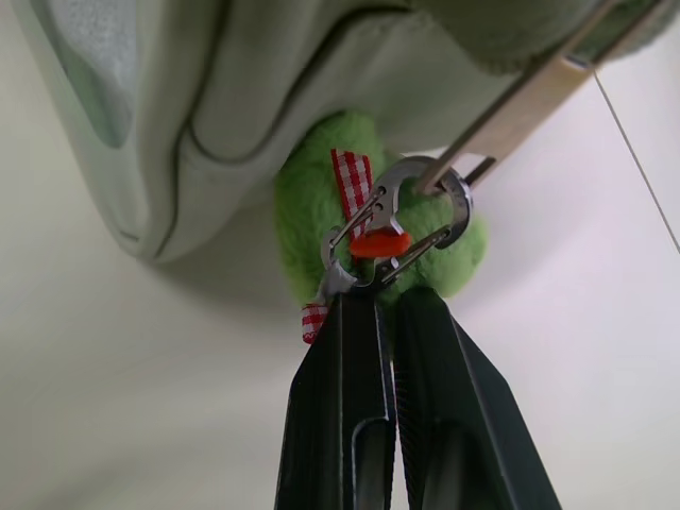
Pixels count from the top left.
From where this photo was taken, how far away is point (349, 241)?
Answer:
8.8 centimeters.
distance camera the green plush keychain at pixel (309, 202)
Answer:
9.0 centimeters.
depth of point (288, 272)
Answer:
9.7 centimeters.
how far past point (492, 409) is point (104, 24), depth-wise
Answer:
2.2 centimeters.
